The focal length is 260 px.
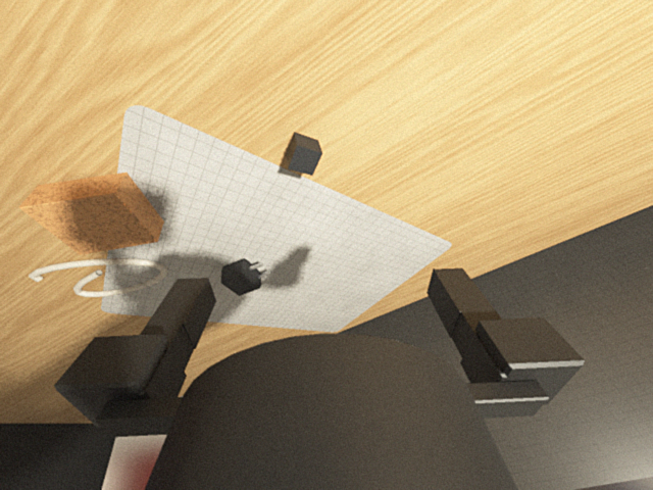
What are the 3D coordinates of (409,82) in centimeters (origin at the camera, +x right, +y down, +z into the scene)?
(6.1, -12.0, 19.1)

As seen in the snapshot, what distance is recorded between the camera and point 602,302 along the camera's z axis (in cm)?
52.1

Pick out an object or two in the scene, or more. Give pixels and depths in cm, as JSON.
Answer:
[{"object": "block", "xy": [303, 154], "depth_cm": 19.6}, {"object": "charger", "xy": [242, 277], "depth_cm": 28.8}, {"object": "box", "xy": [95, 212], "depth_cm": 19.3}]

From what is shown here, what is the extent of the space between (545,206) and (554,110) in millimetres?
152

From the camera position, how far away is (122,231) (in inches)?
8.27

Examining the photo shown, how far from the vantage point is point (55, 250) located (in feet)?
0.808

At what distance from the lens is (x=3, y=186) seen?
7.60 inches

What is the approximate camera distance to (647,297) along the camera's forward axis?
49.4cm

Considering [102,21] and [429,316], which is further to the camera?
[429,316]

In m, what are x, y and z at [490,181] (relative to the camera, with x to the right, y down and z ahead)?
(0.180, -0.070, 0.285)

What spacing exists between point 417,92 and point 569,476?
653 millimetres

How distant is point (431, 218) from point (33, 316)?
1.633 feet

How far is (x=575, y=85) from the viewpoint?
0.218 metres

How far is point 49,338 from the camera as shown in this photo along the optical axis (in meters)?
0.355

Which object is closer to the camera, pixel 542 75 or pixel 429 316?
pixel 542 75

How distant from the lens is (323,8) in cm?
15.1

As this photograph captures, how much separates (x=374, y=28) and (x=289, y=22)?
54mm
